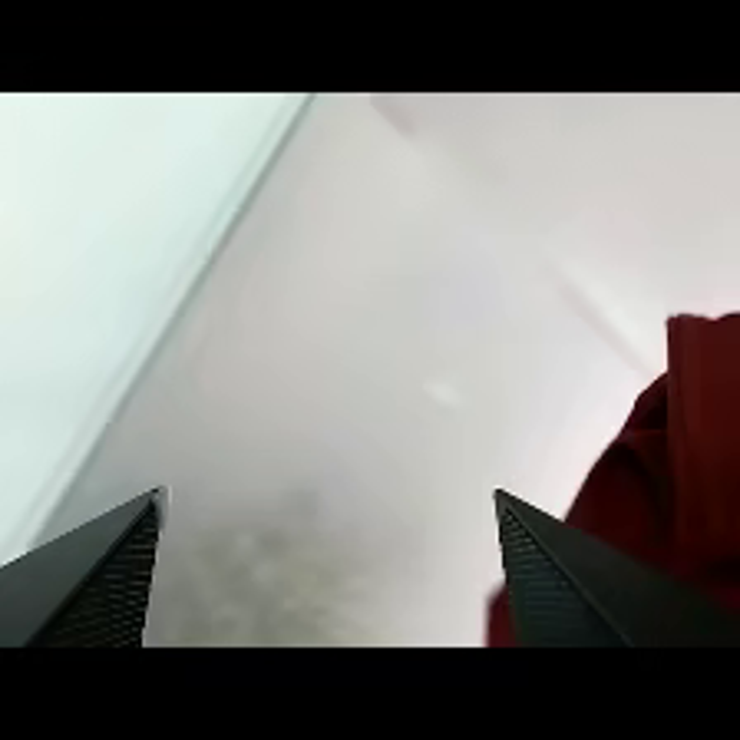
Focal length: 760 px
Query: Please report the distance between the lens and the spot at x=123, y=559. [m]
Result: 0.140 m.
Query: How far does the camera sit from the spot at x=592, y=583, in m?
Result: 0.120 m.
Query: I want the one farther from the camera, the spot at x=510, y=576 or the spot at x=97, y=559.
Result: The spot at x=510, y=576.
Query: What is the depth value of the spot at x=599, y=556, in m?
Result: 0.130 m.
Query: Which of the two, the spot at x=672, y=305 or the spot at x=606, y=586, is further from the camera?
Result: The spot at x=672, y=305.
